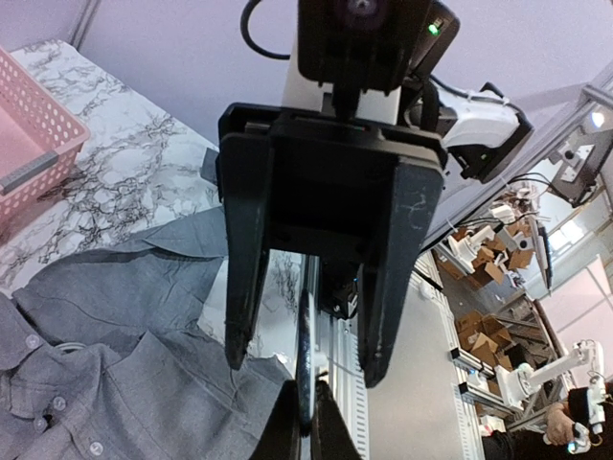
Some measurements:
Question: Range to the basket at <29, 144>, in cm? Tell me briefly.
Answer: Along the camera's viewing axis, the basket at <29, 144> is 33.0 cm out.

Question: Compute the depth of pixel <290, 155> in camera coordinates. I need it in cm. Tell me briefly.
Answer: From the lens, pixel <290, 155> is about 12.4 cm away.

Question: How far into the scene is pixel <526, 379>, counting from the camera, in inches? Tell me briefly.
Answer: Seen from the camera, pixel <526, 379> lies at a depth of 30.9 in.

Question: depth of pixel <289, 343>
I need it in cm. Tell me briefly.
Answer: The estimated depth of pixel <289, 343> from the camera is 45.1 cm.

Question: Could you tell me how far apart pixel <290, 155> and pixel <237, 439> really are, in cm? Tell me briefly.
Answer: In the real scene, pixel <290, 155> and pixel <237, 439> are separated by 9.8 cm, point to point.

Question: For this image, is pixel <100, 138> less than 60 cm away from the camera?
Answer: yes

